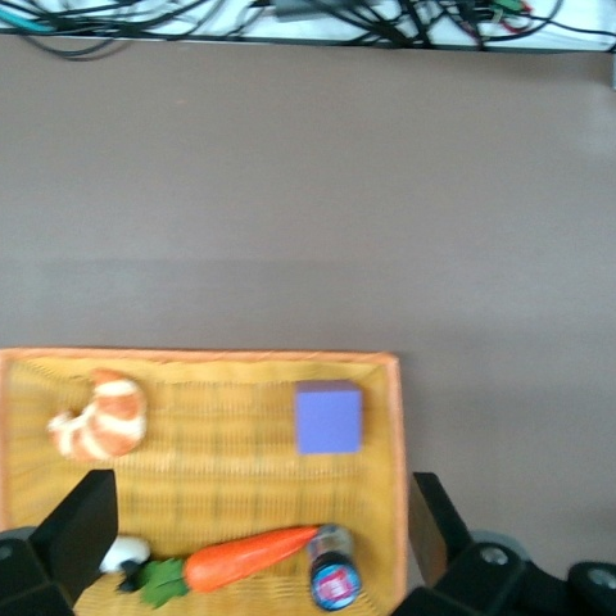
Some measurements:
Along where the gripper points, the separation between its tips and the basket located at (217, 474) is 14.4 inches.
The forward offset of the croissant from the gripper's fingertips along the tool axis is 12.7 inches.
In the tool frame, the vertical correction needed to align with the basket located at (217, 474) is 5.8 inches down.
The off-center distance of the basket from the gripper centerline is 2.9 inches to the left.
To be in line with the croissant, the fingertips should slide 6.9 inches to the left.
